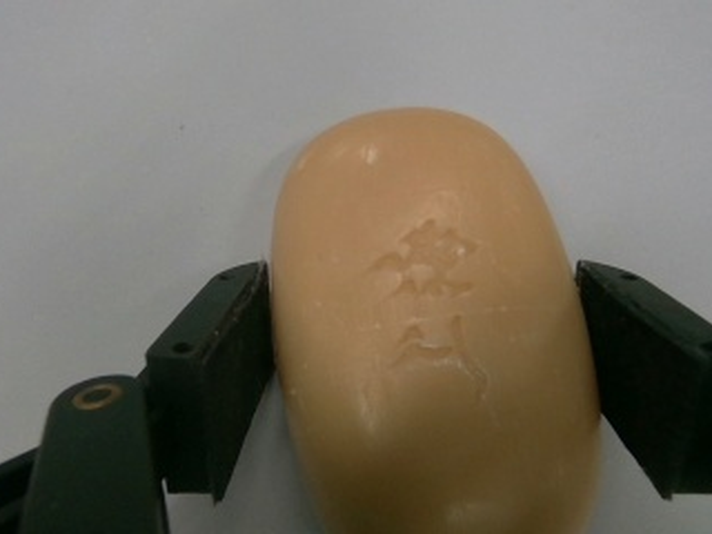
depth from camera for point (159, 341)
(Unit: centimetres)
6.8 cm
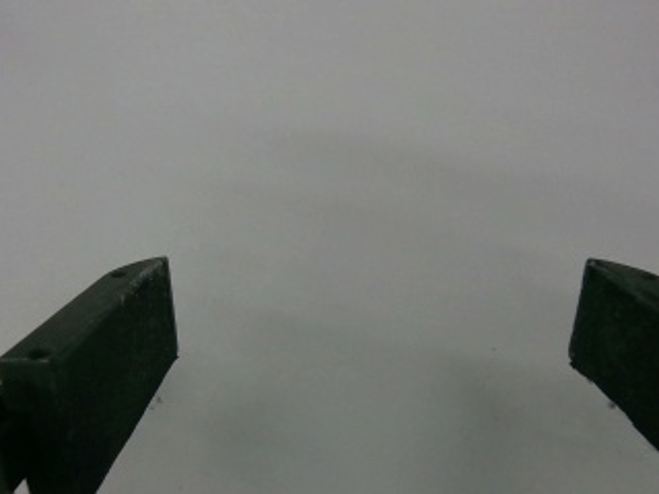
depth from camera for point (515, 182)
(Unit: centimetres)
15.0 cm
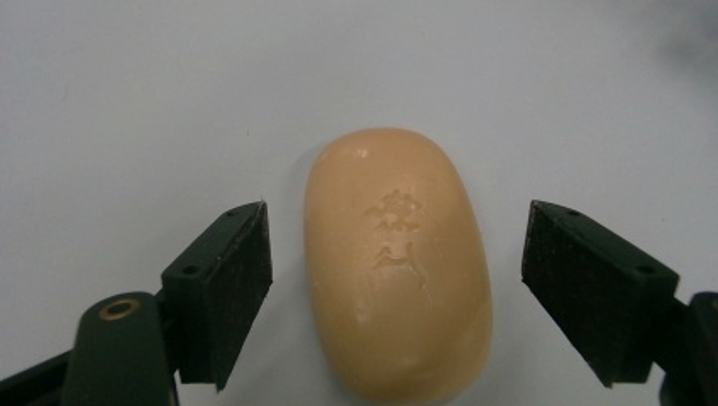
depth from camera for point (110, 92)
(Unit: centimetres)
15.6 cm
